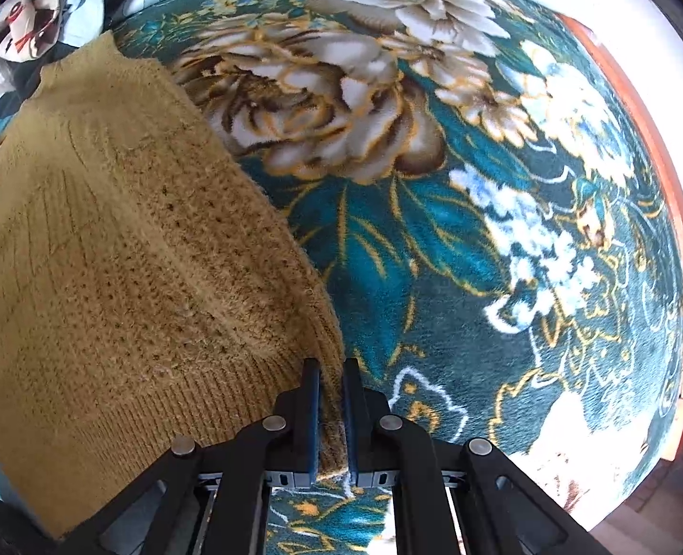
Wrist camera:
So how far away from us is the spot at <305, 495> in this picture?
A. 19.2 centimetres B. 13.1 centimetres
B
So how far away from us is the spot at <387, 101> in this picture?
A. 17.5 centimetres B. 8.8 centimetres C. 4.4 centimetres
A
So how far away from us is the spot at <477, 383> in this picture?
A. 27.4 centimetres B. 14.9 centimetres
B
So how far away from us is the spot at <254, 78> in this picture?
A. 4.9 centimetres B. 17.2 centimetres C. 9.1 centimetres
B
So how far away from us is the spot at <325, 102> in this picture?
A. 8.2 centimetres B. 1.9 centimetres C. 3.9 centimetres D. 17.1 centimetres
D
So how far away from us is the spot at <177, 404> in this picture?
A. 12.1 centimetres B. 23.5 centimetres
A
